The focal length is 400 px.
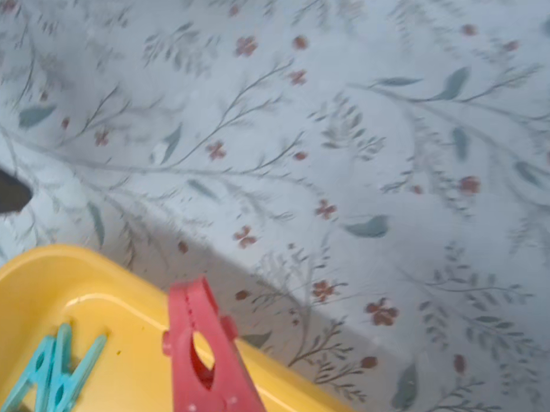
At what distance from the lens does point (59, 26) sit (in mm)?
314

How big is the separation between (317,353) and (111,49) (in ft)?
0.87

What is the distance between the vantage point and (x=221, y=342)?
7.9 cm

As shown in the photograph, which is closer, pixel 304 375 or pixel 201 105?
pixel 304 375

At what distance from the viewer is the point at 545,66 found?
0.32m

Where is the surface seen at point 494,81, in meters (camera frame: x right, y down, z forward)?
(0.138, -0.074, 0.311)

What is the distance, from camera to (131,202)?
0.27m

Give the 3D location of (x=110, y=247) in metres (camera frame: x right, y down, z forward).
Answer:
(-0.116, 0.027, 0.260)

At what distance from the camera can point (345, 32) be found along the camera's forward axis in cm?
32.0

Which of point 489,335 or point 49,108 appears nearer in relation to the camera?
point 489,335

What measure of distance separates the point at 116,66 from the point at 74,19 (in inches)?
2.39

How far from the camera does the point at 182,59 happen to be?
0.31m

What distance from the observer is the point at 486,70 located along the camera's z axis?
31.3 centimetres

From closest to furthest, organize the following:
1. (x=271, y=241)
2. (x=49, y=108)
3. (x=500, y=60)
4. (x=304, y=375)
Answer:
(x=304, y=375)
(x=271, y=241)
(x=49, y=108)
(x=500, y=60)

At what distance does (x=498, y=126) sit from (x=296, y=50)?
14.1 centimetres

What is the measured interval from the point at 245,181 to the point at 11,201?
0.15 m

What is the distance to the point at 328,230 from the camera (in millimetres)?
274

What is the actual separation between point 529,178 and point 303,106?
0.14 m

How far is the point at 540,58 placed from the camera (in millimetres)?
317

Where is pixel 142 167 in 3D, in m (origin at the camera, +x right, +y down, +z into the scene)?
(-0.098, -0.026, 0.280)

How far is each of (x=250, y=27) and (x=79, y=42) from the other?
0.14 m

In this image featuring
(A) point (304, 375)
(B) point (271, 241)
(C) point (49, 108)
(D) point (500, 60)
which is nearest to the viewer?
(A) point (304, 375)

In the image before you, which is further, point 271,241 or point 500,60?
point 500,60
